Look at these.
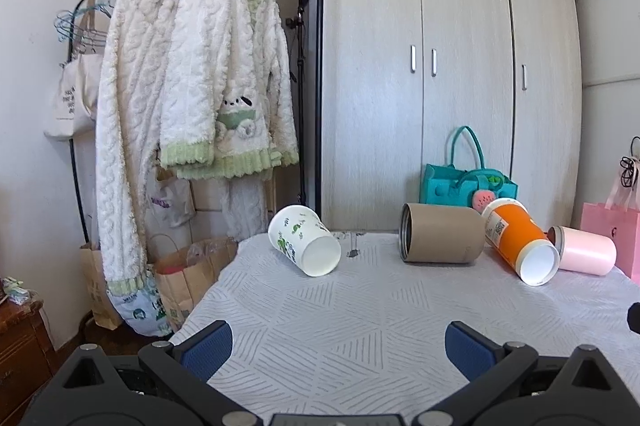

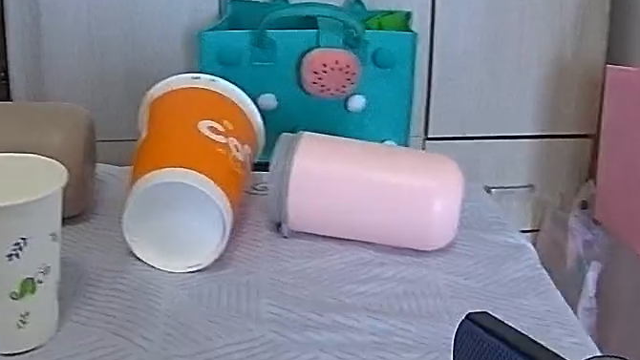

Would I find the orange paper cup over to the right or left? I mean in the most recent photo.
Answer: left
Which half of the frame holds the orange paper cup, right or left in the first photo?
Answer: right
